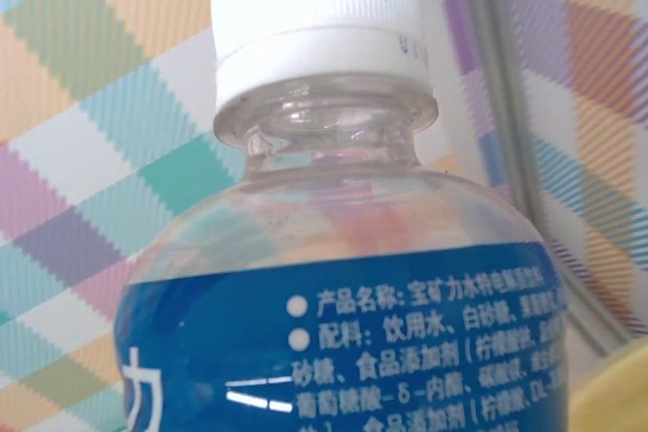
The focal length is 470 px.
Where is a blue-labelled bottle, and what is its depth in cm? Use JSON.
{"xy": [342, 330], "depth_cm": 5.4}
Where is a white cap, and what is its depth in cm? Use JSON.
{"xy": [271, 39], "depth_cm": 7.4}
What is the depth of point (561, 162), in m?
0.555
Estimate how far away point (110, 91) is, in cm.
47.4
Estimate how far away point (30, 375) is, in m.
0.671
